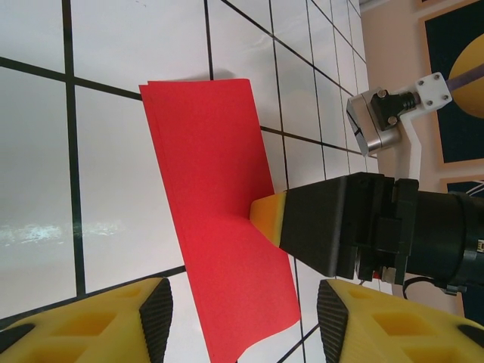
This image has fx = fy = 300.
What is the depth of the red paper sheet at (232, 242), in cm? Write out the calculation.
Real size ≈ 19.5 cm
Endpoints: (193, 82), (257, 341)
Apparent size = √((257 − 193)² + (341 − 82)²) = 267 px
Distance from the camera = focal length × real size ÷ apparent size = 300 × 19.5 ÷ 267 = 21.9 cm
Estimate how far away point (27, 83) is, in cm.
12.3
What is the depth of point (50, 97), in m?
0.130
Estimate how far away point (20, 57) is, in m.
0.122
